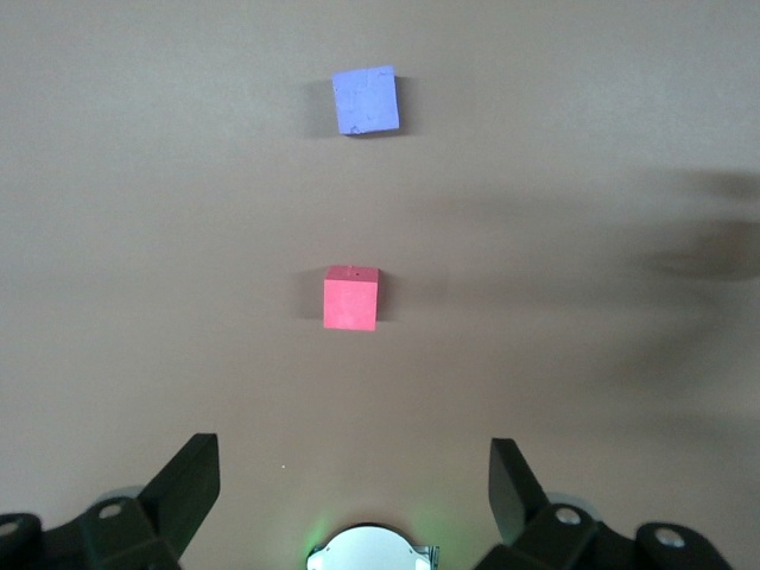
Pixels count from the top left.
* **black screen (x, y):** Not in view.
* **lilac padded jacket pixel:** Not in view.
